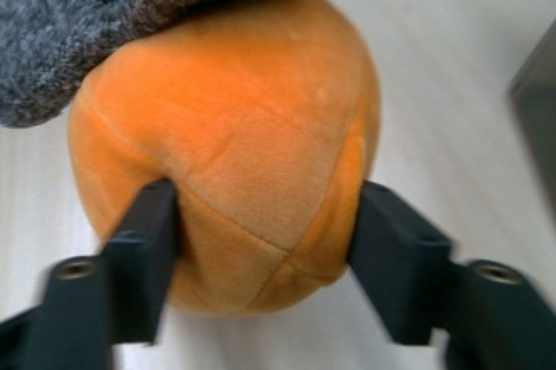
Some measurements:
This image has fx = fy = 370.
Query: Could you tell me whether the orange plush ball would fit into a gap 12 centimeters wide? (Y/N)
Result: Y.
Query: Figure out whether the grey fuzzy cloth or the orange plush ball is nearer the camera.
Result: The orange plush ball.
